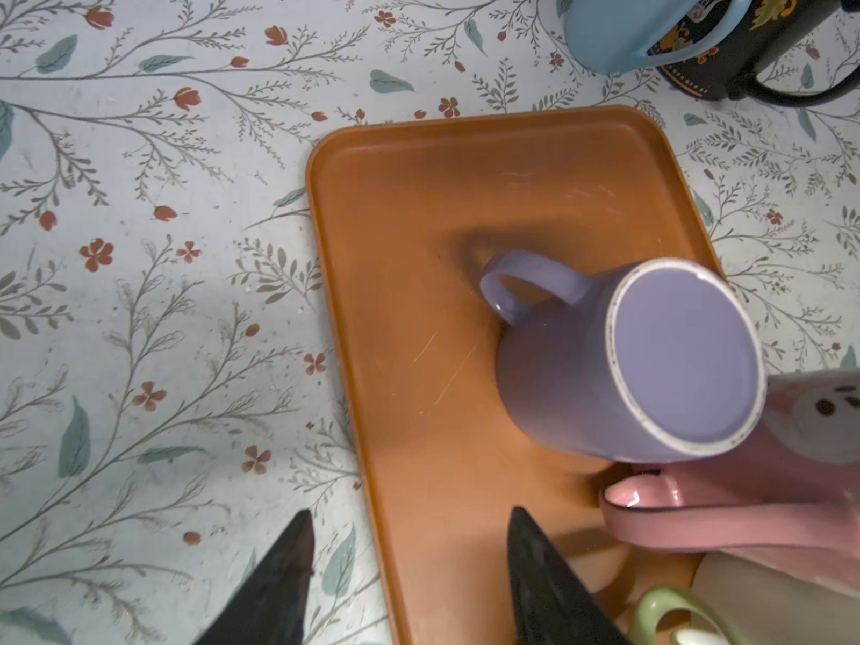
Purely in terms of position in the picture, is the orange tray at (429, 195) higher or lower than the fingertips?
Higher
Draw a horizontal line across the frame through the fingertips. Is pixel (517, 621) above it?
No
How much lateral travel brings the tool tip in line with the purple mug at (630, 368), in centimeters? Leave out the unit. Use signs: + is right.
8.6
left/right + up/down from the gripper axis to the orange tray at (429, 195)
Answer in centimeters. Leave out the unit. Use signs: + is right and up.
1.5, 5.1
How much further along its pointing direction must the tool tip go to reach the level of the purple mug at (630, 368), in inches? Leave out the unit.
2.2
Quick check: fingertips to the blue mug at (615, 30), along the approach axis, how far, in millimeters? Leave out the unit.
255
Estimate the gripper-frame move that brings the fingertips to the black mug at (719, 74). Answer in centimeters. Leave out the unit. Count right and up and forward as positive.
25.1, 12.4, 27.6
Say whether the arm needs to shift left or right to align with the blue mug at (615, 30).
right
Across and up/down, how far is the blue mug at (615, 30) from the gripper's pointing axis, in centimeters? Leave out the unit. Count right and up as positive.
15.1, 14.7
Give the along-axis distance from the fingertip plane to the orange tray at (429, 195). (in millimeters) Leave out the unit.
185
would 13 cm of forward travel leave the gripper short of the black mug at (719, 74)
Yes
